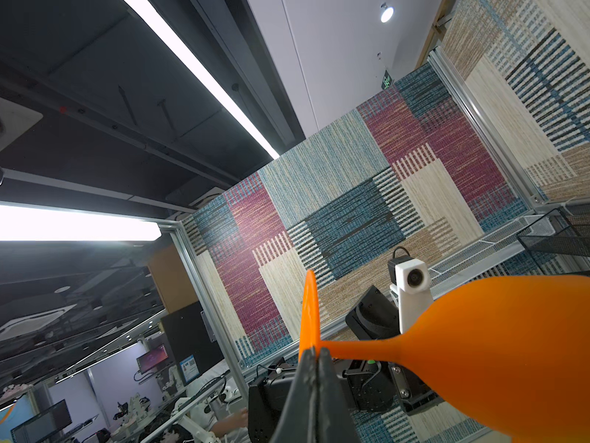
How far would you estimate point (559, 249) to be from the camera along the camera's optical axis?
0.49m

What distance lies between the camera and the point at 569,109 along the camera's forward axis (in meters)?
0.48

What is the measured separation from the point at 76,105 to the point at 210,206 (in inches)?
75.68

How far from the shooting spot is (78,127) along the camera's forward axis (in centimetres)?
236.1

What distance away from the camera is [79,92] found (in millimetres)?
2333

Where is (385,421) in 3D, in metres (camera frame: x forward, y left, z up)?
(0.748, -0.279, -0.572)

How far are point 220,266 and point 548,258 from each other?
1.02 m

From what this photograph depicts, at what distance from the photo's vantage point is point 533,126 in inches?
22.81

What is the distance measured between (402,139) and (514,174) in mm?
340

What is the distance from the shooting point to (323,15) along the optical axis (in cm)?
186.8

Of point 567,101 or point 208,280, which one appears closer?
point 567,101

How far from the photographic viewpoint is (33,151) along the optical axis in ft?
7.64

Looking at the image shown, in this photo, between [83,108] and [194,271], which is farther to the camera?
[83,108]

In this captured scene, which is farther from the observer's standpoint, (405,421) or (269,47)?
(269,47)

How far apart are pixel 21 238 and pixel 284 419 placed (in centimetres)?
64.1

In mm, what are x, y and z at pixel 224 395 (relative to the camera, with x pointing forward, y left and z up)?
(974, 264, -614)

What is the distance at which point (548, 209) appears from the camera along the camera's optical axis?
61.7 cm
